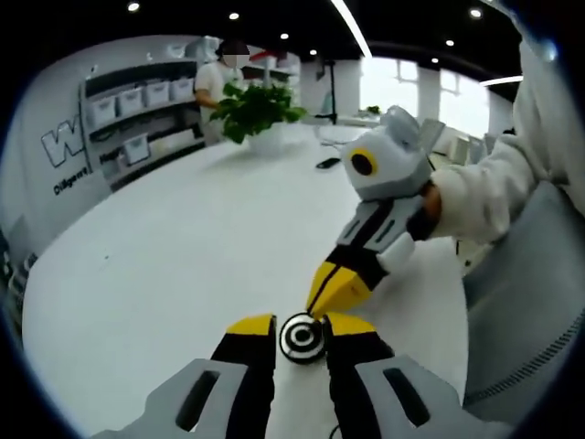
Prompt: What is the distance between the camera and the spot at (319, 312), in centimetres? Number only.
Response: 14.2

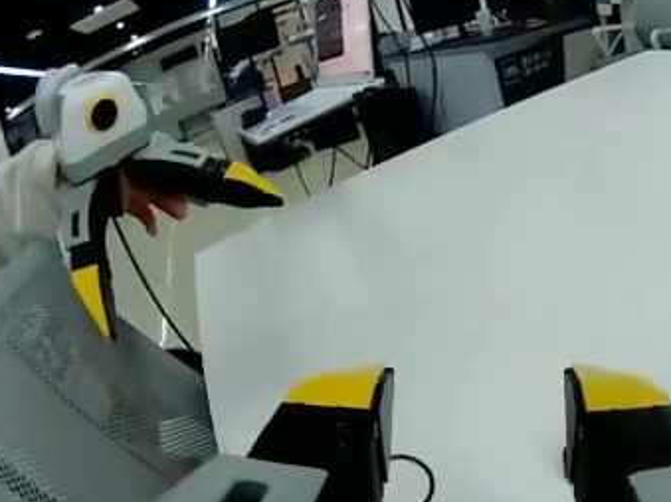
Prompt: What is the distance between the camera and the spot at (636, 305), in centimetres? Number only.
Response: 23.1

